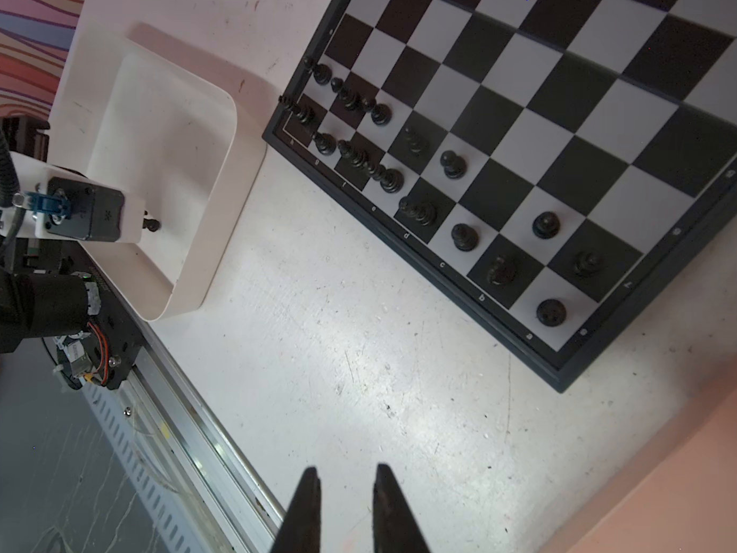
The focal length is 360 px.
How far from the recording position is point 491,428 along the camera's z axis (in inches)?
8.33

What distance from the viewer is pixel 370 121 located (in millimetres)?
231

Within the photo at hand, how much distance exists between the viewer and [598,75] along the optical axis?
18.0 cm

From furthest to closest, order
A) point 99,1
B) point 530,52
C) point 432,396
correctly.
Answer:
point 99,1 > point 432,396 > point 530,52

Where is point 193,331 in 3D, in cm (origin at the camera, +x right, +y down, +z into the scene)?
(-16.5, 4.8, 32.2)

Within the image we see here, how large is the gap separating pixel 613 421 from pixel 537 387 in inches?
1.41

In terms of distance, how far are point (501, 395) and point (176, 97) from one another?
0.375 metres

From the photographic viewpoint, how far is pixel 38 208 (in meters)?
0.195

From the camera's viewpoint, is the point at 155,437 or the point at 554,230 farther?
the point at 155,437

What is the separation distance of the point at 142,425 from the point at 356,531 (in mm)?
241

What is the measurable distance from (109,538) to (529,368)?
0.446 meters

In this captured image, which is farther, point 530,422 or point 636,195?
point 530,422

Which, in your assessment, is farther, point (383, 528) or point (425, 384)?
point (425, 384)

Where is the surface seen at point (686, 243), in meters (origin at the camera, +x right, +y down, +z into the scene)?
(0.134, -0.013, 0.163)

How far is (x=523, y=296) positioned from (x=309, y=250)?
0.152 metres

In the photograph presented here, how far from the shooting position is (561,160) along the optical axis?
185 millimetres

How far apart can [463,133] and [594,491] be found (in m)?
0.189

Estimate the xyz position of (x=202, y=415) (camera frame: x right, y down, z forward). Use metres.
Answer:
(-0.151, 0.118, 0.311)

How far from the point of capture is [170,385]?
1.096 ft

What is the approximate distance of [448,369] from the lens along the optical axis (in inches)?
8.80

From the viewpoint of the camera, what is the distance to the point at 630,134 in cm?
17.4

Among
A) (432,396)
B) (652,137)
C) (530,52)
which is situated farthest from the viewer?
(432,396)

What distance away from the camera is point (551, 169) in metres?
0.187
